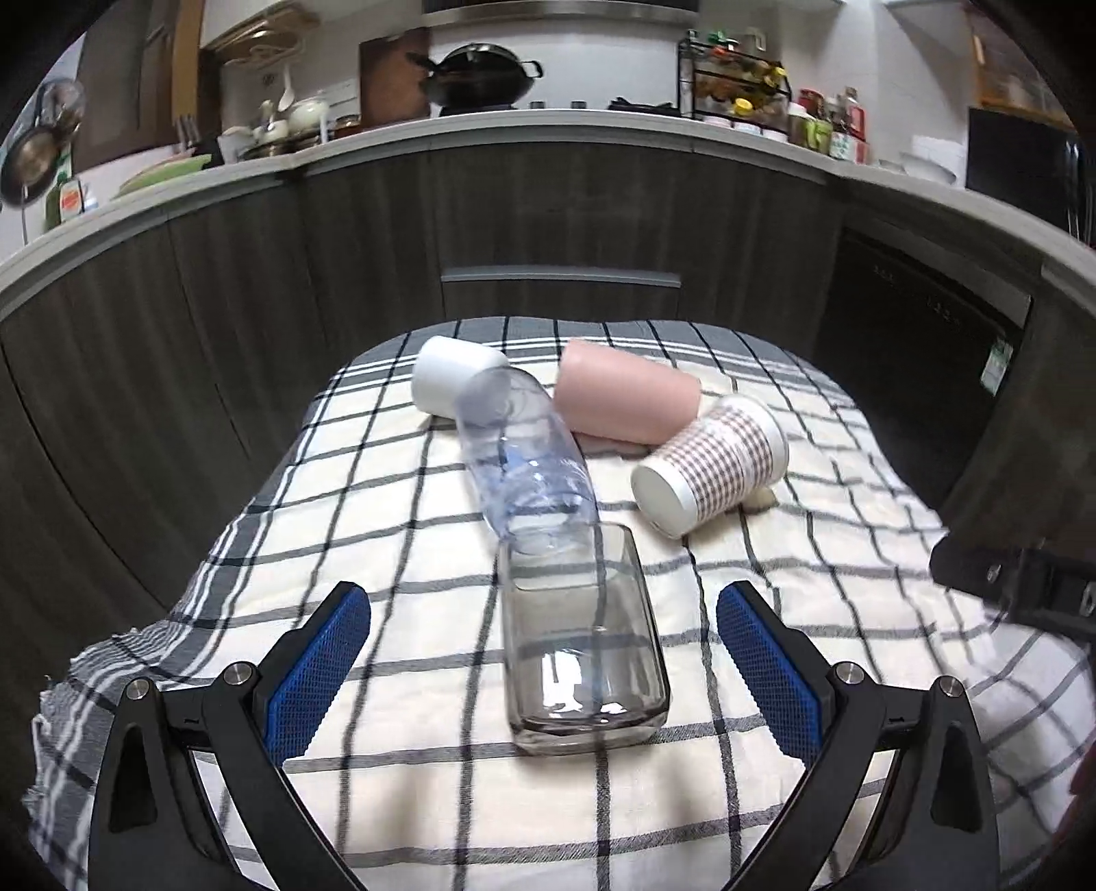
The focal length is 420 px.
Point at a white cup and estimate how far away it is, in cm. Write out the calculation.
Position in the image: (446, 363)
Endpoints: (415, 405), (476, 343)
Size in the image = √((476 − 415)² + (405 − 343)²) = 87 px
True size ≈ 7.0 cm
Distance = focal length × true size / size in the image = 420 × 7.0 / 87 = 33.8 cm
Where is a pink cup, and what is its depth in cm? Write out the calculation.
Position in the image: (614, 394)
Endpoints: (616, 439), (637, 356)
Size in the image = √((637 − 616)² + (439 − 356)²) = 86 px
True size ≈ 6.5 cm
Distance = focal length × true size / size in the image = 420 × 6.5 / 86 = 31.7 cm
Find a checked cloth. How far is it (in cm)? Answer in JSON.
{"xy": [412, 774], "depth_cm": 14.8}
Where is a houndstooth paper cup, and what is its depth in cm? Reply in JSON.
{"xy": [732, 453], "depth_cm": 23.8}
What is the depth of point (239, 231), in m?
0.639
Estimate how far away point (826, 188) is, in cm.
68.6
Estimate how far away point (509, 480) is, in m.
0.222
